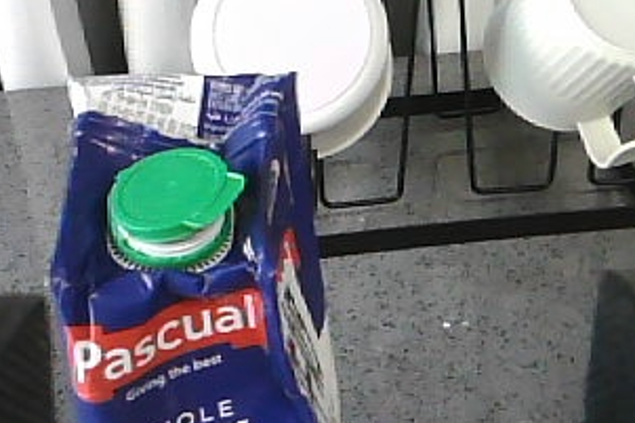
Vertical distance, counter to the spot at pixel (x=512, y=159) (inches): 0
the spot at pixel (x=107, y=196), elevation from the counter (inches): 7
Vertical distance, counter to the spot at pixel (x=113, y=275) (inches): 7
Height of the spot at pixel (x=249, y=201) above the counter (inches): 8
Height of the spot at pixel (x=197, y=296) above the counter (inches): 7
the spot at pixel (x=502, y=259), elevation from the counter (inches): 0
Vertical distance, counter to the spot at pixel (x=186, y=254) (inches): 7
